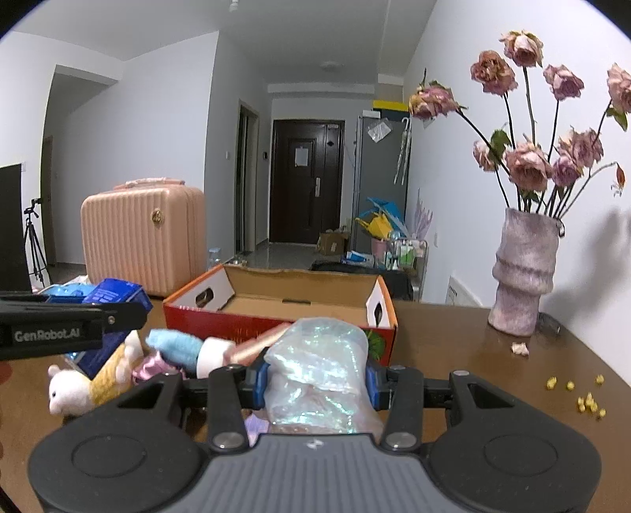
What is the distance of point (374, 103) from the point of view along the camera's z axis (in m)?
2.71

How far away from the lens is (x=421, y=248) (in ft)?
6.45

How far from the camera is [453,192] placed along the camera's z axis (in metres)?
1.46

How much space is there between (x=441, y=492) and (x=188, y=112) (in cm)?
315.8

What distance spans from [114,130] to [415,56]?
10.966 ft

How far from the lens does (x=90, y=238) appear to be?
1.734ft

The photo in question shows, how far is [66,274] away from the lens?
8.925 ft

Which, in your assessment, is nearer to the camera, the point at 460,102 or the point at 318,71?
the point at 460,102

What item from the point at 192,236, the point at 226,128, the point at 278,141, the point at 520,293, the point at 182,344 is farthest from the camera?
the point at 278,141

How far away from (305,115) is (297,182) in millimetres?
1164

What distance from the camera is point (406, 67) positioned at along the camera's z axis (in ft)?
8.43

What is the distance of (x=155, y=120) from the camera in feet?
7.78

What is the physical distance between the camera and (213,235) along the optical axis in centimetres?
297.6

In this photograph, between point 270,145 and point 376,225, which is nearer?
point 376,225

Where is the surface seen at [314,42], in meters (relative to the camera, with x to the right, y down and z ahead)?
(-0.022, -2.698, 2.451)

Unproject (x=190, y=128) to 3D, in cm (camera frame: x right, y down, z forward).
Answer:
(-123.6, -153.7, 239.3)

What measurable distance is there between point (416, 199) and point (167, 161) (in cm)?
243.6

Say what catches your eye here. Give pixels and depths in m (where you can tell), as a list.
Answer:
- plush toy [85, 385]: 0.219 m
- sponge block [256, 347]
- iridescent plastic pouch [320, 371]: 0.106 m
- vase [525, 276]: 0.435 m
- table [454, 347]: 0.442 m
